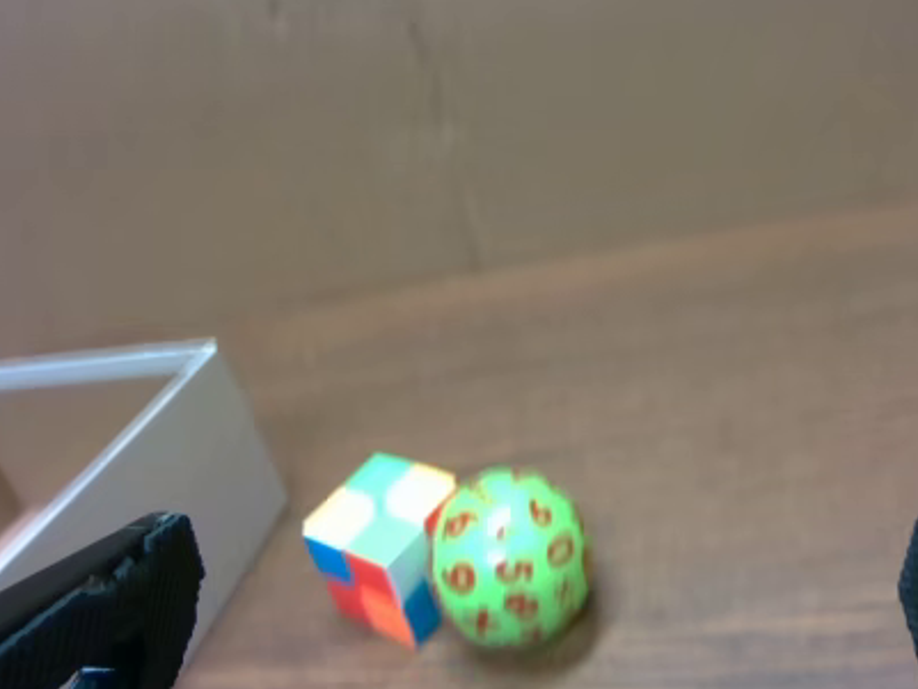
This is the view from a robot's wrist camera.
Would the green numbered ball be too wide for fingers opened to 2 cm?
Yes.
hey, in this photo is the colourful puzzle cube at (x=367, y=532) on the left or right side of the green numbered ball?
Left.
